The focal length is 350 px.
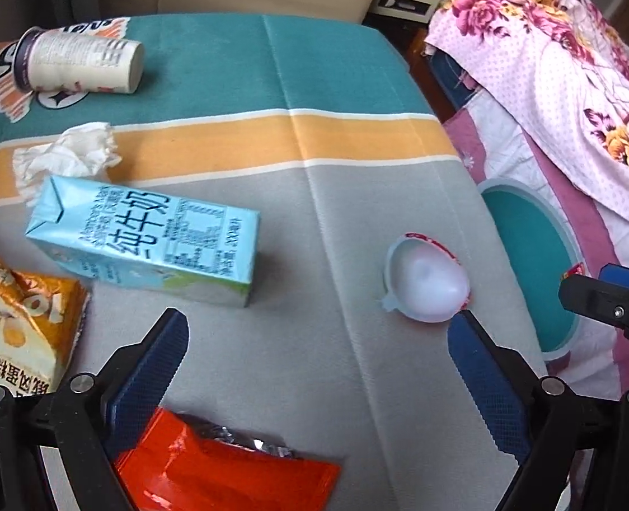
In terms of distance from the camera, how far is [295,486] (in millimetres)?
148

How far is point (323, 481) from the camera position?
15.3 cm

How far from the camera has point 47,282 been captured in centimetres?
14.6

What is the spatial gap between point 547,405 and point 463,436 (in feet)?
0.530

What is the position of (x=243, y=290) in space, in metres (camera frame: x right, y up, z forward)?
(-0.033, -0.017, 0.158)

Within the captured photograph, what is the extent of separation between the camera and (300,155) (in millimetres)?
241

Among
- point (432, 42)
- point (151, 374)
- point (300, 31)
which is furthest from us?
point (432, 42)

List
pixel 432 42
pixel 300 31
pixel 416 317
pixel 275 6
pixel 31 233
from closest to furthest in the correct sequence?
1. pixel 31 233
2. pixel 416 317
3. pixel 300 31
4. pixel 432 42
5. pixel 275 6

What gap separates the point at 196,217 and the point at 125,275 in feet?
0.167

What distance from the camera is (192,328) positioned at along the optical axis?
0.179m

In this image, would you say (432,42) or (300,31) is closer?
(300,31)

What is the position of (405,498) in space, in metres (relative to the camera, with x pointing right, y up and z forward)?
(0.055, -0.152, 0.168)

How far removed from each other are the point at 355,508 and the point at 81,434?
0.557ft

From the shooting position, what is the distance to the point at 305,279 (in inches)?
8.18

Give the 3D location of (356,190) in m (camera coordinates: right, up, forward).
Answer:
(0.030, 0.047, 0.243)

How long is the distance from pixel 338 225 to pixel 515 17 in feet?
1.897

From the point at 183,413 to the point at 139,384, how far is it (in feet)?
0.330

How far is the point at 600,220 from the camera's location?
0.397 meters

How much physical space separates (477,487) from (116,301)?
0.262m

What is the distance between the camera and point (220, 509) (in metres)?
0.130

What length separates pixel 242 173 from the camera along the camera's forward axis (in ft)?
0.733

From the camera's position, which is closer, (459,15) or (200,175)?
(200,175)

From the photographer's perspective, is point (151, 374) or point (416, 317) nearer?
point (151, 374)
